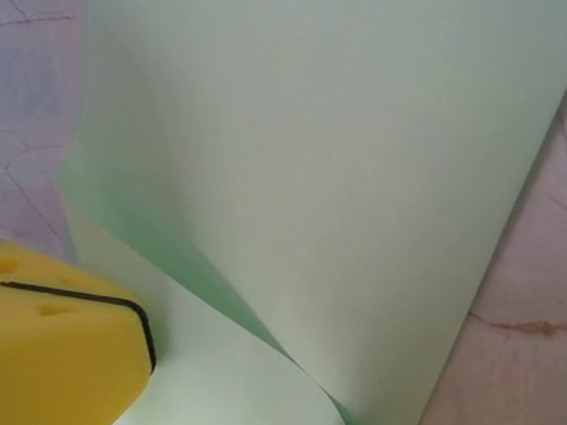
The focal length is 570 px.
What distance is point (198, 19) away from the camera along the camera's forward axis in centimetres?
10.0

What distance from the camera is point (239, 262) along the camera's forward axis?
101mm

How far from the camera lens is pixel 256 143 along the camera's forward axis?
0.095 meters

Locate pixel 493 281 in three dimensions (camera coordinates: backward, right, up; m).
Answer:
(-0.071, 0.027, -0.009)

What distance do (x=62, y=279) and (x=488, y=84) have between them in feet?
0.266

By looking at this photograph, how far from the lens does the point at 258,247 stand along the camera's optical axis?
0.319ft

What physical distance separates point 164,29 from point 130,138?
23 mm

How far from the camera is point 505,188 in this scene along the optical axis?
0.225 ft

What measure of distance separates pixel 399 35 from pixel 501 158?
2.1 cm

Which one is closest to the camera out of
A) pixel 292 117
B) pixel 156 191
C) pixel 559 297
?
pixel 559 297

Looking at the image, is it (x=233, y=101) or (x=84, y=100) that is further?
(x=84, y=100)

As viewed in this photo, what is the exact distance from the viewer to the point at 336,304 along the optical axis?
8.8 cm

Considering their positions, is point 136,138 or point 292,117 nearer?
point 292,117

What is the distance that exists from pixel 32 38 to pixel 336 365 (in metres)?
0.101

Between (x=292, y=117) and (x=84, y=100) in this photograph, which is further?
(x=84, y=100)

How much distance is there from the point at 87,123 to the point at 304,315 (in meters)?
0.067

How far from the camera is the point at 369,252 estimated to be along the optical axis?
8.3 cm

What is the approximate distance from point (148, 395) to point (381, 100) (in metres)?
0.085

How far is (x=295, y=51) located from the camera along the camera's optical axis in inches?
3.43

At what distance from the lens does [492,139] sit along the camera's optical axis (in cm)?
6.9

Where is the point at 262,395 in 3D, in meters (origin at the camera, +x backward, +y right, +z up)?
(-0.102, -0.004, -0.033)

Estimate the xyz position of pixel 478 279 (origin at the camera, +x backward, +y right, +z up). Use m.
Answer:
(-0.072, 0.026, -0.009)

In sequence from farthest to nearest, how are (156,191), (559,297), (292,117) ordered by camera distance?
(156,191) → (292,117) → (559,297)
